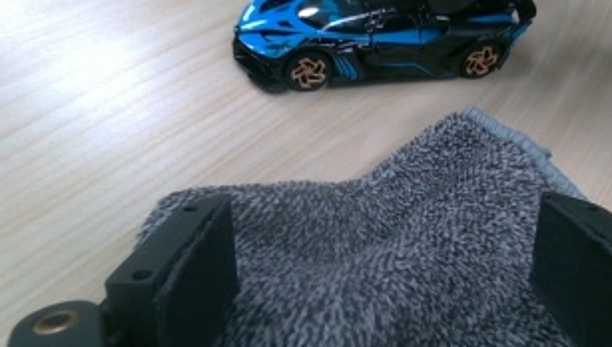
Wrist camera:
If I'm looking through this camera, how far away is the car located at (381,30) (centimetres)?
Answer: 20.4cm
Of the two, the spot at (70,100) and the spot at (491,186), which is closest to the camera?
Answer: the spot at (491,186)
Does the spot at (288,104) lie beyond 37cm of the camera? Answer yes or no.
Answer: no
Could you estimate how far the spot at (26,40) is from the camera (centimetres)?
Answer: 23.0cm
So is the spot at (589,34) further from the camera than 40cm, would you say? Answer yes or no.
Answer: no
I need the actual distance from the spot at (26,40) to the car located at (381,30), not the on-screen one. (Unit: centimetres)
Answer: 17.7cm
